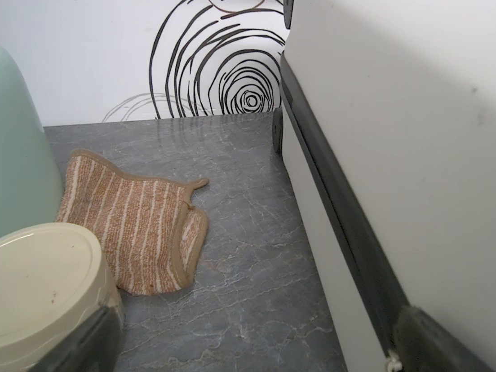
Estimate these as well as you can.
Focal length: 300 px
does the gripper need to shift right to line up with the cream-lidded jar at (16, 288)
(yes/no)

No.

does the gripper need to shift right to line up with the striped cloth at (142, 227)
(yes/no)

No.

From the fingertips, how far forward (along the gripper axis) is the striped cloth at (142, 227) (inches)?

6.3 in.

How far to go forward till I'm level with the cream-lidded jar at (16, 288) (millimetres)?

57 mm.

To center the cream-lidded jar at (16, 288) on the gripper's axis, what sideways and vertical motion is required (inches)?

Left: 5.3 in, down: 1.8 in.

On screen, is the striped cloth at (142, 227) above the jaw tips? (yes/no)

Yes.

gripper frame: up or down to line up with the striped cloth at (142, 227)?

Down.

